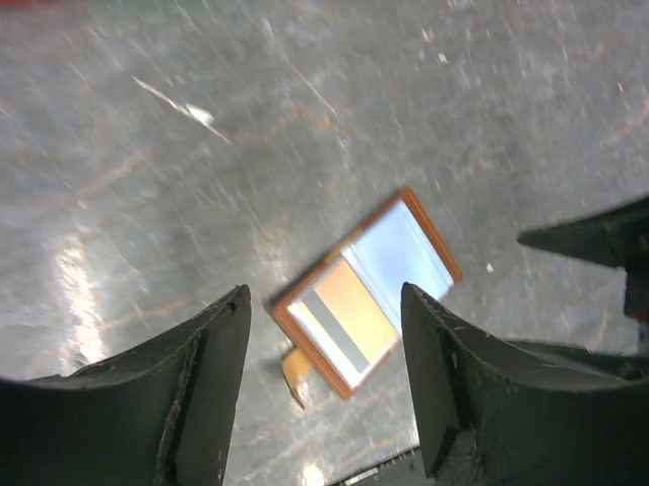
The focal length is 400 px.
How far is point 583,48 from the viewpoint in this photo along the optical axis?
1.416 ft

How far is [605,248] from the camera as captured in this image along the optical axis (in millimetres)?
267

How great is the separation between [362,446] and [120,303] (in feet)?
0.762

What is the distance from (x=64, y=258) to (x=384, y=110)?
259 millimetres

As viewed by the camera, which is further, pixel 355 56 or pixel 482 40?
pixel 482 40

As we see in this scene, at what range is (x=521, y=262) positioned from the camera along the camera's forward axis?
41.2 cm

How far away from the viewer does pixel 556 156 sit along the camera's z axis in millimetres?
423

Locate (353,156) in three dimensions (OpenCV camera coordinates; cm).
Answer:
(2.4, -7.0, 32.5)

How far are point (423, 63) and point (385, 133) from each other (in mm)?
75

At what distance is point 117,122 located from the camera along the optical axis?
0.838ft

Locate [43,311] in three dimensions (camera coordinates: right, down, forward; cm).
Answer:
(-17.4, 4.3, 24.5)

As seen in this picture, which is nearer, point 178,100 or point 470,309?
point 178,100

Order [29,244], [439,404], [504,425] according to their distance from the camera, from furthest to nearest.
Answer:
1. [29,244]
2. [439,404]
3. [504,425]

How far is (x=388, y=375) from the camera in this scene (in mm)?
351

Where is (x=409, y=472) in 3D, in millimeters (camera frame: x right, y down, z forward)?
(79, 214, 366)

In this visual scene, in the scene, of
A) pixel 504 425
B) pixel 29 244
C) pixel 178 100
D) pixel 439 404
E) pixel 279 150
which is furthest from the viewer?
pixel 279 150

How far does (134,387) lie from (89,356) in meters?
0.236

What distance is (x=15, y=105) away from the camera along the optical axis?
0.767ft

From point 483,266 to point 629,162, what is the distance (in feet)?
0.864

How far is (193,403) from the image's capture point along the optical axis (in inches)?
3.39

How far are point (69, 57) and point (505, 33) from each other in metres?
0.373

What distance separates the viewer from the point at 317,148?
0.312m

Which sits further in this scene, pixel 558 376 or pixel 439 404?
pixel 439 404
